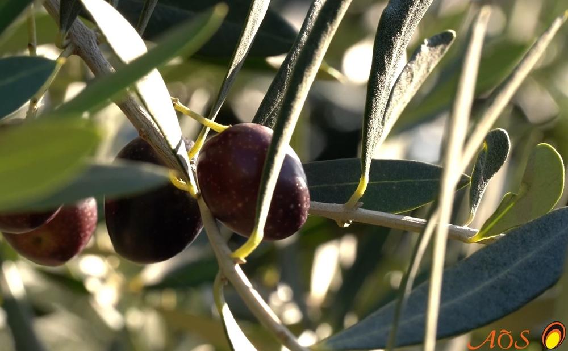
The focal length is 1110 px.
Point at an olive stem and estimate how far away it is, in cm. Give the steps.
Location: (387, 220)
Opposite edges: (310, 206), (501, 235)
Span in the image = √((501 − 310)² + (235 − 206)²) = 193 px
Actual span ≈ 3.4 cm
Depth = focal length × actual span / span in the image = 1110 × 3.4 / 193 = 19.6 cm
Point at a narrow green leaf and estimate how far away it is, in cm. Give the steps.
Location: (145, 62)
Opposite edges: (57, 112), (222, 15)
Span in the image = √((222 − 57)² + (112 − 15)²) = 191 px
Actual span ≈ 2.5 cm
Depth = focal length × actual span / span in the image = 1110 × 2.5 / 191 = 14.5 cm
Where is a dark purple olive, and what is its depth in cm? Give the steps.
Location: (151, 216)
Opposite edges: (141, 138), (158, 261)
Span in the image = √((158 − 141)² + (261 − 138)²) = 124 px
Actual span ≈ 2.2 cm
Depth = focal length × actual span / span in the image = 1110 × 2.2 / 124 = 19.7 cm
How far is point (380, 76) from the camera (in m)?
0.187
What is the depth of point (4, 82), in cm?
16.2
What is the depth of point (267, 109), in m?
0.203
